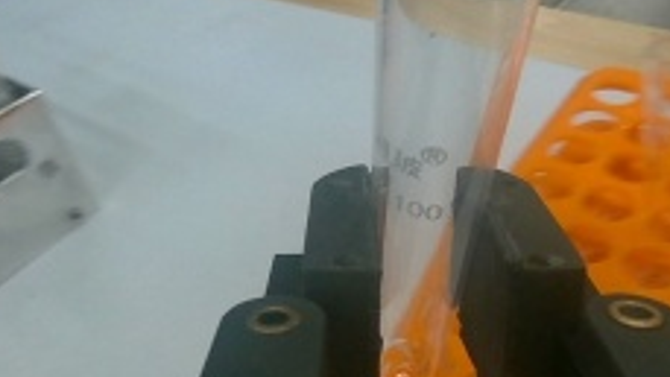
### Compare pixel (577, 39) with pixel (165, 320): which one is closer to the camera?
pixel (165, 320)

### Distance from camera to pixel (209, 168) minus distance to pixel (604, 185): what is it?
13.0 centimeters

### Please determine how far apart pixel (209, 168) and pixel (30, 320) are.
11.8 centimeters

### Say the depth of pixel (560, 4).
184.9 centimeters

